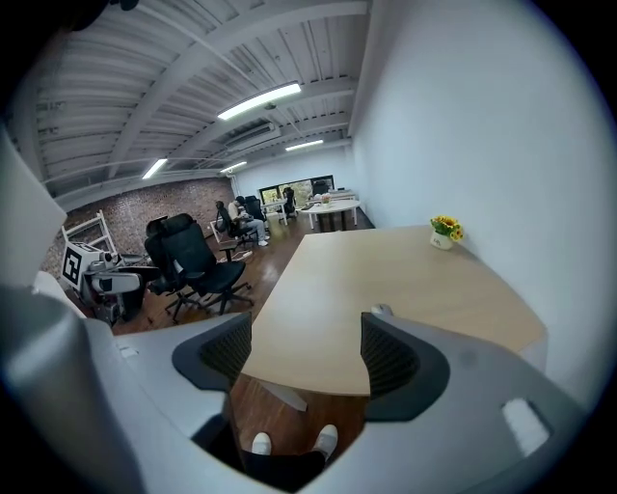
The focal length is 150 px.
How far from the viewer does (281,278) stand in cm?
68.6

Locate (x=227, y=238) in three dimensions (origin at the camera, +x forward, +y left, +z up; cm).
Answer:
(455.7, 278.1, 19.0)

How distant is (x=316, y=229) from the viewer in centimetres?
379.7

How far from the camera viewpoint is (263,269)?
234.9cm

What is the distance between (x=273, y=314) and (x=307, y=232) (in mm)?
3322

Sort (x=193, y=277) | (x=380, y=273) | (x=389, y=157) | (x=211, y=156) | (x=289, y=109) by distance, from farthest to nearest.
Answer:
(x=211, y=156) → (x=289, y=109) → (x=389, y=157) → (x=193, y=277) → (x=380, y=273)

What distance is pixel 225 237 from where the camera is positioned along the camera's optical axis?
4.72 meters

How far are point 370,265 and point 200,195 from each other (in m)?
6.70

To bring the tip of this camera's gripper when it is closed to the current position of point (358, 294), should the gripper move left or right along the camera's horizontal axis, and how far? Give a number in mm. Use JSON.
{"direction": "right", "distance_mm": 189}

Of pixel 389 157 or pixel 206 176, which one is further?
pixel 206 176

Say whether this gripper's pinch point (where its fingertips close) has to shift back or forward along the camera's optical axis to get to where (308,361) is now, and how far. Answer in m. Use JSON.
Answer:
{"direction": "forward", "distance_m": 0.209}

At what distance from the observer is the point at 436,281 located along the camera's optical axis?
0.46m

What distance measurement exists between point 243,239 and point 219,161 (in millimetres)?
4012

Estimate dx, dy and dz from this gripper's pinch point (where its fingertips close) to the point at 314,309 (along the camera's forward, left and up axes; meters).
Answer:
(0.376, -0.027, -0.174)

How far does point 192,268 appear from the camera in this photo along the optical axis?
1.35 meters

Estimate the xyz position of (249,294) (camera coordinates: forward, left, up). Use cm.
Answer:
(178.4, 78.8, -66.5)

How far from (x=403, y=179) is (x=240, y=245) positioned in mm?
3751

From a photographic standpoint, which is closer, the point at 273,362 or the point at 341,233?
the point at 273,362

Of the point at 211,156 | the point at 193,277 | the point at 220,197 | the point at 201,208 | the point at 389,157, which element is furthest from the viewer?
the point at 220,197

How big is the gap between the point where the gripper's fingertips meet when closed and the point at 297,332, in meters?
0.37

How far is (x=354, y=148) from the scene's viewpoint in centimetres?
425.9

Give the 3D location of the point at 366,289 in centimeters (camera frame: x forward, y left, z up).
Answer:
(52.0, -22.1, -17.4)

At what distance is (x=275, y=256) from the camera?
2759 mm

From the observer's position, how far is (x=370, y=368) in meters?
0.07

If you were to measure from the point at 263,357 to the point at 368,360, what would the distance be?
1.287 ft

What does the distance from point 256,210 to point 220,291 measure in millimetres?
3541
